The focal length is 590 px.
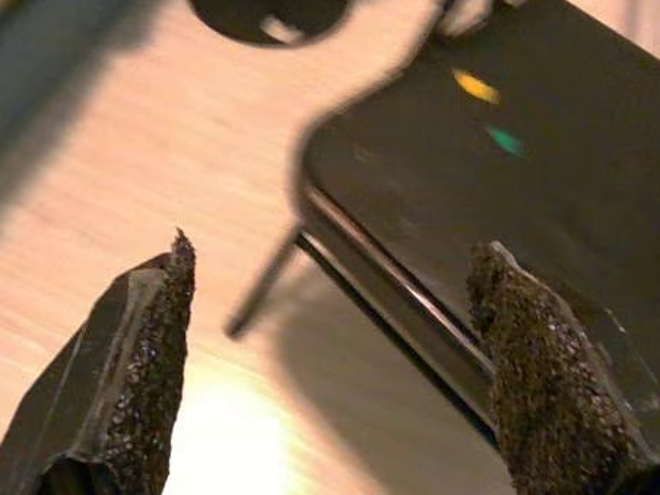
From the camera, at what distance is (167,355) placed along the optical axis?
8.9 centimetres

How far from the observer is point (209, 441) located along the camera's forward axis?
2.407 feet

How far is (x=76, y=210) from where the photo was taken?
844 millimetres

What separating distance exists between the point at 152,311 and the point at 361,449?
0.723 metres

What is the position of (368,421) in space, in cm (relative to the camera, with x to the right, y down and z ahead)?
(4.7, 22.1, 78.2)

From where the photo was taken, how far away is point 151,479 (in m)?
0.080

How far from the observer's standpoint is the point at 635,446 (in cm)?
7.3

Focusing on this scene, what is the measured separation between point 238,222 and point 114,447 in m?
0.808

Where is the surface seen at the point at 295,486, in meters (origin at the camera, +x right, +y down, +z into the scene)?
(-0.043, 0.286, 0.730)

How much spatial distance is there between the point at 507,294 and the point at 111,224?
2.692ft

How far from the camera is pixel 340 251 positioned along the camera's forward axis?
0.477 metres

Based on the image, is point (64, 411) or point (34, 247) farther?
point (34, 247)

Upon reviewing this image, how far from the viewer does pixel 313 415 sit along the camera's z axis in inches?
30.43

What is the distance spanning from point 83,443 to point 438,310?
1.242ft

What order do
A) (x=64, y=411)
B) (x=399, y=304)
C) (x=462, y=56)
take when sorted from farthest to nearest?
(x=462, y=56)
(x=399, y=304)
(x=64, y=411)

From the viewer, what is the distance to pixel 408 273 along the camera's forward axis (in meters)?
0.437

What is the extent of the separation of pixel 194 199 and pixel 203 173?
0.157ft

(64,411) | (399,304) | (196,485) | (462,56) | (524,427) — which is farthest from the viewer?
(196,485)

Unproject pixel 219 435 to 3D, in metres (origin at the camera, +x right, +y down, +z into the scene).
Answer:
(-0.138, 0.232, 0.740)

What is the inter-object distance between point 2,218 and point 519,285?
34.92 inches

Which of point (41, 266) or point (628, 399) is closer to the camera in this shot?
point (628, 399)

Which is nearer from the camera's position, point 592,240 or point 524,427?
point 524,427

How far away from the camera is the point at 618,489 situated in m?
0.075
